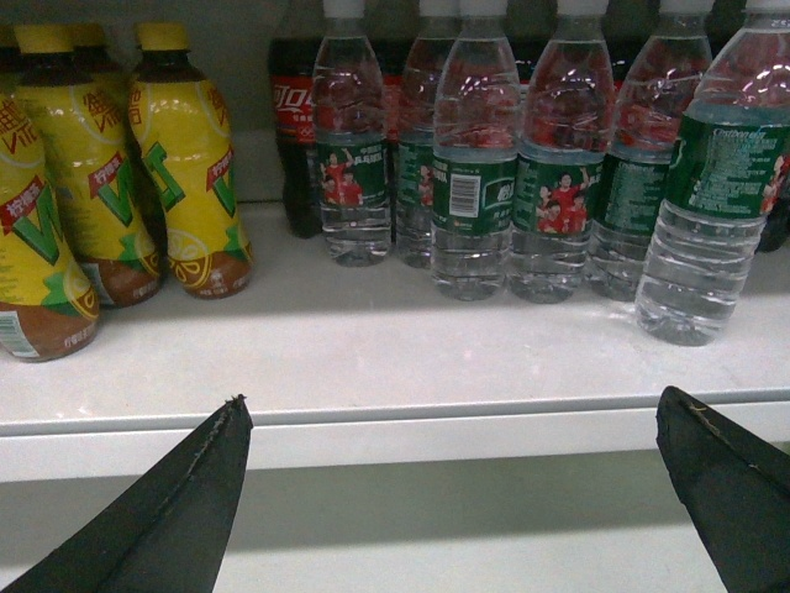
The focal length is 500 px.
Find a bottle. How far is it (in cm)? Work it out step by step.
Pixel: (569, 105)
Edges: (521, 145), (602, 155)
Size in pixels = sqrt((602 - 521)**2 + (155 - 145)**2) = 82 px
Actual size ~ 5.6 cm
Distance = focal length * actual size / size in pixels = 500 * 5.6 / 82 = 34.1 cm
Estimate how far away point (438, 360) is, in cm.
34.6
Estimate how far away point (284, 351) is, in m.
0.35
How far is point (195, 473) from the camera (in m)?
0.08
